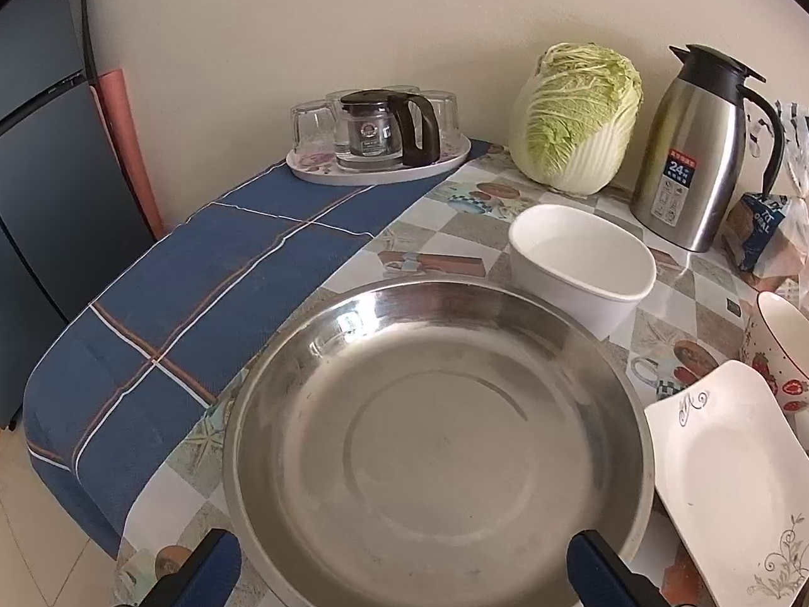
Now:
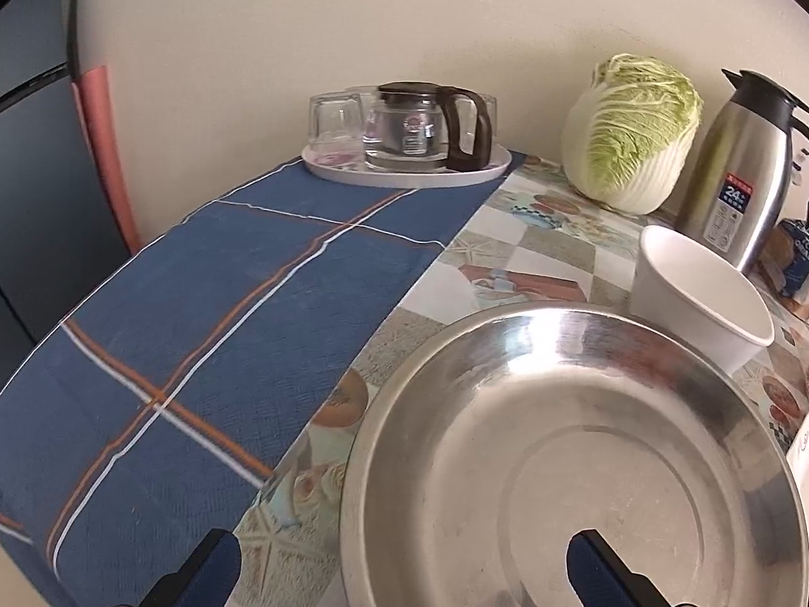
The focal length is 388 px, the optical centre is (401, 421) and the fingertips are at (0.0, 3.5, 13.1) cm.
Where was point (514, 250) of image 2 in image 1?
[433, 235]
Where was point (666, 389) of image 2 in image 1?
[525, 343]
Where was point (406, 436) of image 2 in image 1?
[286, 377]
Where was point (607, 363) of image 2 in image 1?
[472, 322]
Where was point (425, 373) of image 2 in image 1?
[305, 331]
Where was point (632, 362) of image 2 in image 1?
[494, 321]
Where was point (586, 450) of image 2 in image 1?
[433, 387]
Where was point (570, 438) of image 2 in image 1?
[423, 378]
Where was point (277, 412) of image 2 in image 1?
[227, 362]
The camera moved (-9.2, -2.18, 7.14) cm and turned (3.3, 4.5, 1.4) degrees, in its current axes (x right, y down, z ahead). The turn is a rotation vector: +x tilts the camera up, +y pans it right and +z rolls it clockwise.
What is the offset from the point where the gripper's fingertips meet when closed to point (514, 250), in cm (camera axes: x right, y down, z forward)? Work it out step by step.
In image 1: (433, 235)
Lens distortion: too large to triangulate
Depth: about 28.3 cm
Right of the camera: about 9.2 cm
Down from the camera: about -13.9 cm
From the fingertips = (right, down, depth) - fingertips = (9.2, -13.9, 28.3) - (0.0, 3.5, 13.1) = (9.2, -17.4, 15.2) cm
Between the fingers? no
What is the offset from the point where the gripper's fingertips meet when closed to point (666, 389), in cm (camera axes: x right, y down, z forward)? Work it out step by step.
In image 1: (525, 343)
Lens distortion: too large to triangulate
Depth: about 19.1 cm
Right of the camera: about 15.7 cm
Down from the camera: about -1.9 cm
From the fingertips = (right, down, depth) - fingertips = (15.7, -1.9, 19.1) - (0.0, 3.5, 13.1) = (15.7, -5.4, 6.0) cm
Between the fingers? no
